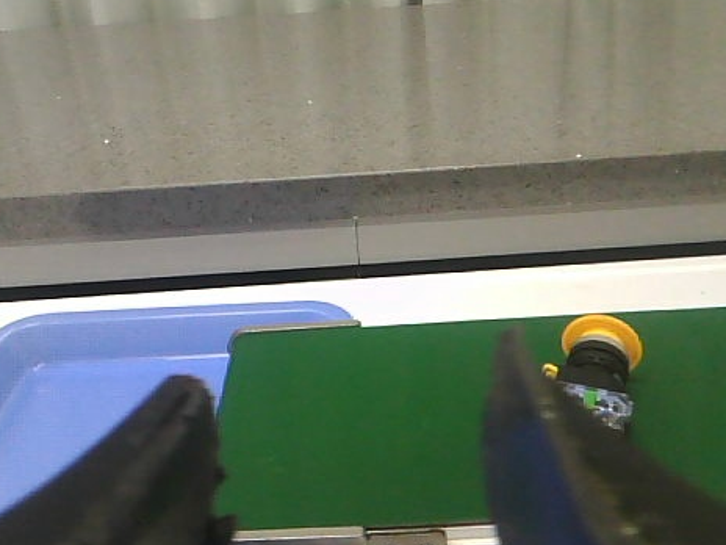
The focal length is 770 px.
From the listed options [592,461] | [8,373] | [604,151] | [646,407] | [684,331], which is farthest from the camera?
[604,151]

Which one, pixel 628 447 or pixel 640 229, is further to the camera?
pixel 640 229

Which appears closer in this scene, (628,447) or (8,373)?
(628,447)

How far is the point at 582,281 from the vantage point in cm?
62.1

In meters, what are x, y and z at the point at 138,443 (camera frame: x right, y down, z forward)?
(-0.027, 0.021, 0.093)

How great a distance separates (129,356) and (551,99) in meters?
0.448

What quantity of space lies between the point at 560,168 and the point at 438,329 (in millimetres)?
214

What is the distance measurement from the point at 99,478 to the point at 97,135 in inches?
26.69

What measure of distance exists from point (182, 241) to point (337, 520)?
34.5cm

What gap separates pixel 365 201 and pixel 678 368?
28.0cm

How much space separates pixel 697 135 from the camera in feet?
2.048

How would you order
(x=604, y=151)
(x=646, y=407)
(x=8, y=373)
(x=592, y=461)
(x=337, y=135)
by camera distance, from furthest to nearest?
(x=337, y=135) → (x=604, y=151) → (x=8, y=373) → (x=646, y=407) → (x=592, y=461)

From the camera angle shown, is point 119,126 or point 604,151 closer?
point 604,151

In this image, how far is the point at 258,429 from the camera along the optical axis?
393mm

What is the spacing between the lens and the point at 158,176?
2.023 ft

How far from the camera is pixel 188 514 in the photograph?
100mm

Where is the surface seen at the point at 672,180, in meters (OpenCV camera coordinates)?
(0.243, -0.072, 0.608)

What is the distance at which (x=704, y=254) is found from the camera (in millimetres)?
645

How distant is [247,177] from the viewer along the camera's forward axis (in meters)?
0.604

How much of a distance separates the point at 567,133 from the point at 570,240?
0.297 ft

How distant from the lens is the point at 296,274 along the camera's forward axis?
25.54 inches

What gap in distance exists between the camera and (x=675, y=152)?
597mm

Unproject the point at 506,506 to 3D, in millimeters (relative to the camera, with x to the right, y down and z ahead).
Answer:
(19, 32, 107)
